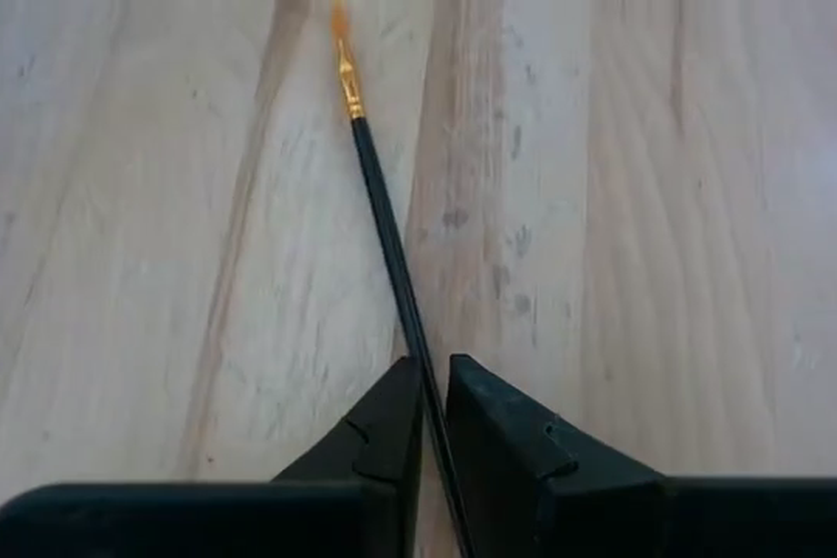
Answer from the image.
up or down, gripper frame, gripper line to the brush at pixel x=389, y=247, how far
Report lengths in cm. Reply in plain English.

A correction of 2.1 cm up.

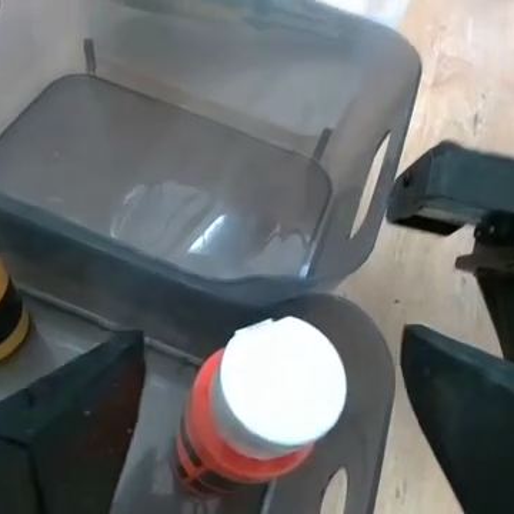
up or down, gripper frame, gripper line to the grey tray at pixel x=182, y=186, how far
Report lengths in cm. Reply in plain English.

A correction of 1.0 cm up.

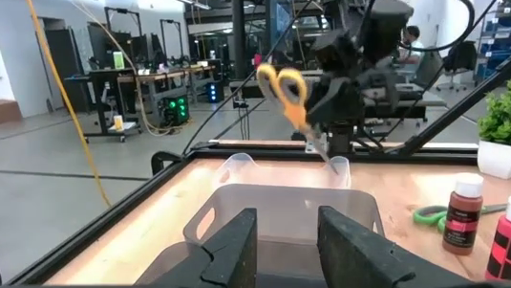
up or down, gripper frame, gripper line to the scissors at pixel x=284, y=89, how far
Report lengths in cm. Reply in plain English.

A correction of 1.0 cm up.

